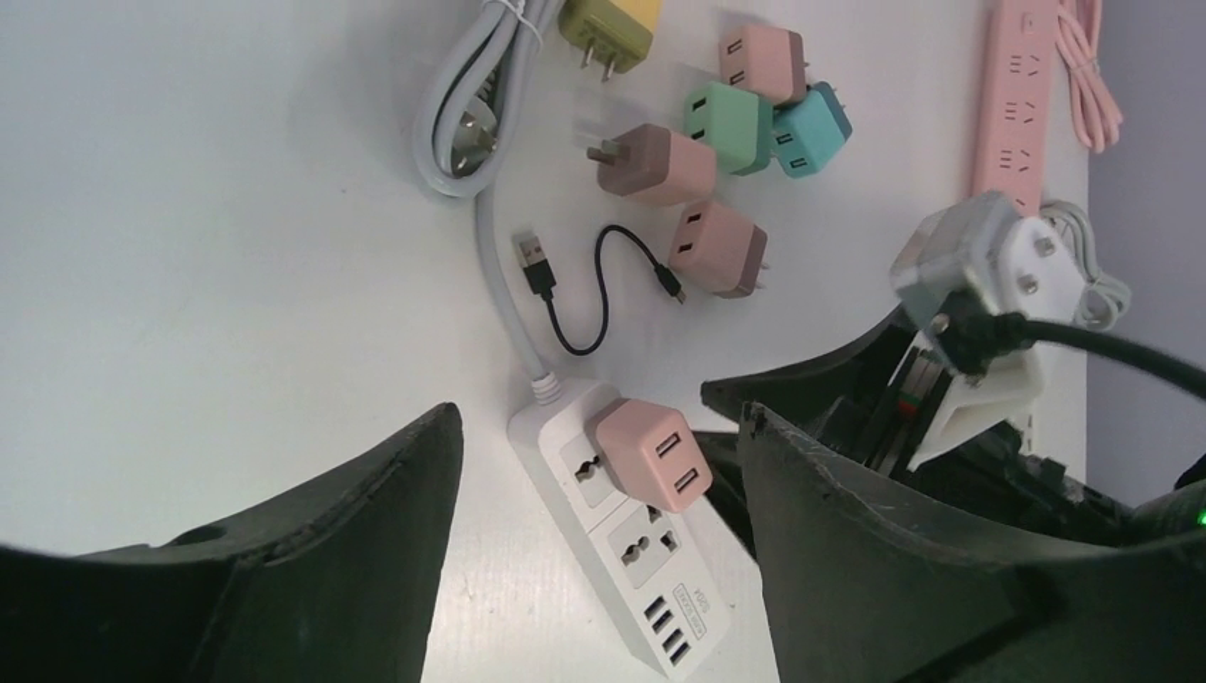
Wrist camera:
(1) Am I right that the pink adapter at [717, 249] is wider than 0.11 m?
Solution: no
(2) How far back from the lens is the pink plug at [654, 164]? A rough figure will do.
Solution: It's 0.29 m away.
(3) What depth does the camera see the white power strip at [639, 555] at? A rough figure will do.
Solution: It's 0.29 m away.
